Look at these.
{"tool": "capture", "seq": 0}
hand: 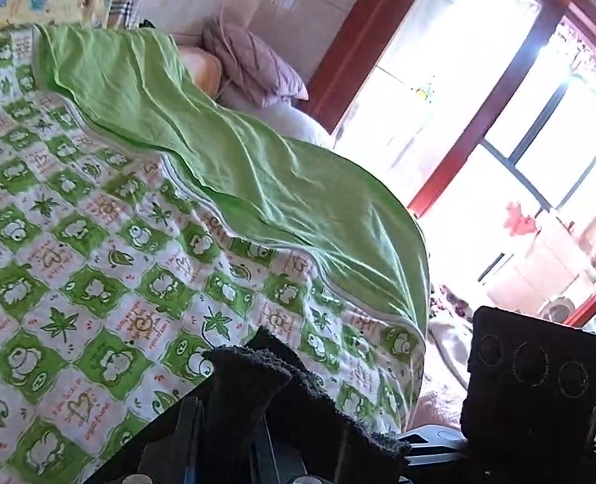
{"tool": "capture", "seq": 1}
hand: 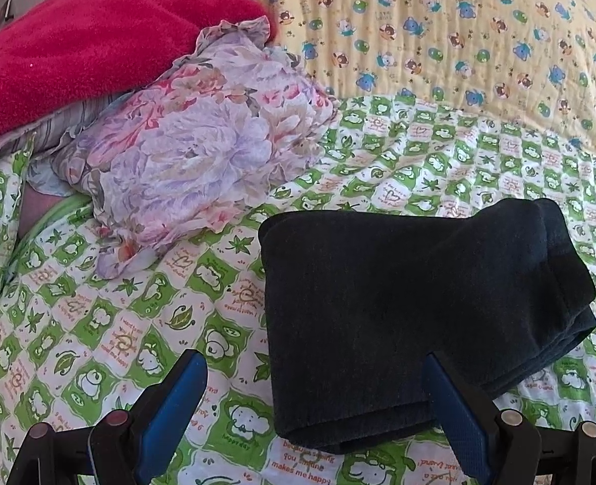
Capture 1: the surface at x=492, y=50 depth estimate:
39.3 centimetres
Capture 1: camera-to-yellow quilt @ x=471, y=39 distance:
39.7 centimetres
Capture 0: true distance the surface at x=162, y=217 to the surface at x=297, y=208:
20.4 centimetres
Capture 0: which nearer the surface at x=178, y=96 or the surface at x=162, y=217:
The surface at x=162, y=217
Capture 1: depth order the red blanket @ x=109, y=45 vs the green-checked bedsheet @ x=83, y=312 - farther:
The red blanket
